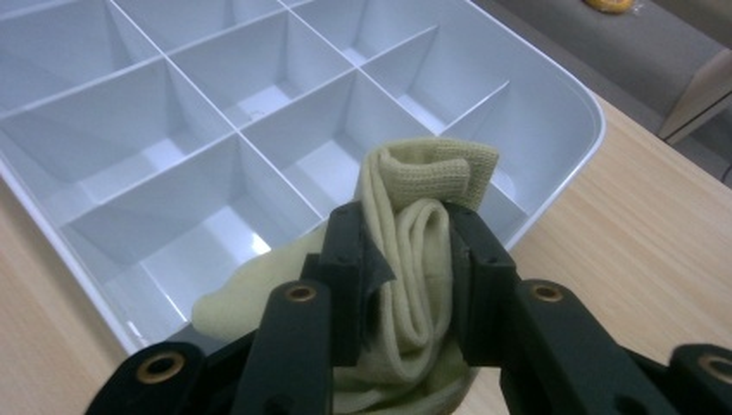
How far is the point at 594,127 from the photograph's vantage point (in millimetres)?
196

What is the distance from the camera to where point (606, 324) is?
22.9cm

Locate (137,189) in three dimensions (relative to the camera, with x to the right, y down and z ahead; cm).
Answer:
(-9.6, -0.8, 15.7)

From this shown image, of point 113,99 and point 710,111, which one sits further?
point 710,111

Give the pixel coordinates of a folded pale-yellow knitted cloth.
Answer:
(423, 225)

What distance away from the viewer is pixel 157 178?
0.161 meters

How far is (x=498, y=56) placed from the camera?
22.6 centimetres

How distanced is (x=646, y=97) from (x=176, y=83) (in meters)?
1.705

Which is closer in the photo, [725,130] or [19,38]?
[19,38]

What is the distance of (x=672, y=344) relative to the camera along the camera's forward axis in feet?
0.754

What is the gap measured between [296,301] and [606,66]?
1.785 m

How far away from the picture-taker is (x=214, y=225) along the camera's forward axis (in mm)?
210

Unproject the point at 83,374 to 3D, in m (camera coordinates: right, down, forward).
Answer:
(-0.128, 0.076, 0.169)

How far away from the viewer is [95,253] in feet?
0.538

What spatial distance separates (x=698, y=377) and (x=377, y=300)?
0.052 meters

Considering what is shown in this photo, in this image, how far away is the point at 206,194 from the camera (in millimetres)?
195

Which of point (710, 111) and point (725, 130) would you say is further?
point (725, 130)

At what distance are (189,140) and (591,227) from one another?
0.275m
